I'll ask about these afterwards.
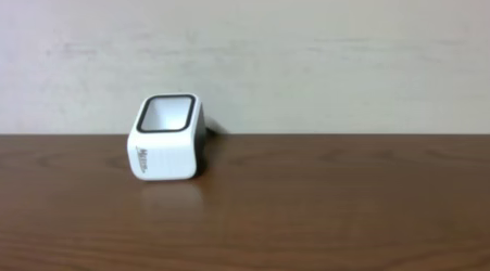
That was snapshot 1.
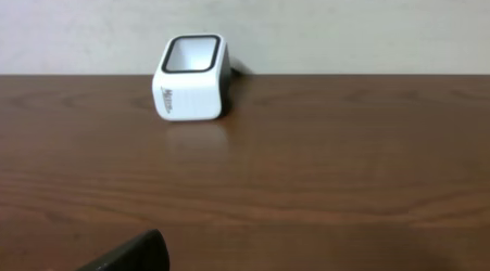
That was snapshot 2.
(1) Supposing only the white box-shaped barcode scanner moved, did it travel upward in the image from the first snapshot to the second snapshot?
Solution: Yes.
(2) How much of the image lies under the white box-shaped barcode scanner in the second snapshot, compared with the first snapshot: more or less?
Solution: More.
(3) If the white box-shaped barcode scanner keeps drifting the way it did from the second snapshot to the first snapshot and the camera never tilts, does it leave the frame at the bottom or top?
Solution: Bottom.
